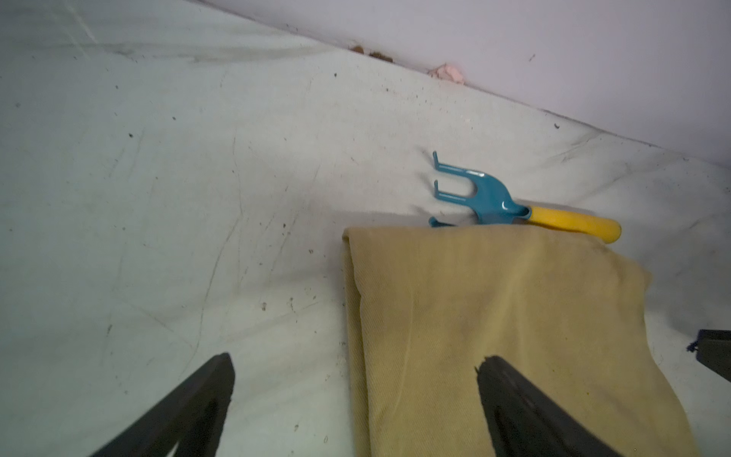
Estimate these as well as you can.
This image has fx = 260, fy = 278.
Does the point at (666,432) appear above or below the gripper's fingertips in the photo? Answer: below
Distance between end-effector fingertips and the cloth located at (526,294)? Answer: about 194 millimeters
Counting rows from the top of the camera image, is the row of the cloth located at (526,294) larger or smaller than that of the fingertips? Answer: smaller
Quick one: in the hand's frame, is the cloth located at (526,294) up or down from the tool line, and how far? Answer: down: 64 millimeters
